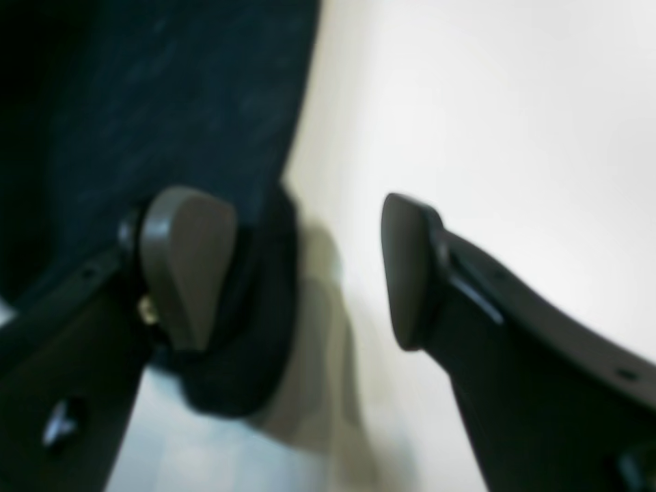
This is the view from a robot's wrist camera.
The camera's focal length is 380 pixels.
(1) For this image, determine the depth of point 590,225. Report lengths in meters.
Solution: 0.136 m
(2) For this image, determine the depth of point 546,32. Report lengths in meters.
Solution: 0.151 m
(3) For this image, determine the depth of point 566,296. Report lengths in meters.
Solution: 0.132 m
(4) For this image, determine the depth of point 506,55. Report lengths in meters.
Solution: 0.149 m
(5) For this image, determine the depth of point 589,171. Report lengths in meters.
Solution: 0.140 m
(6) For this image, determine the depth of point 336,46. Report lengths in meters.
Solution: 0.150 m
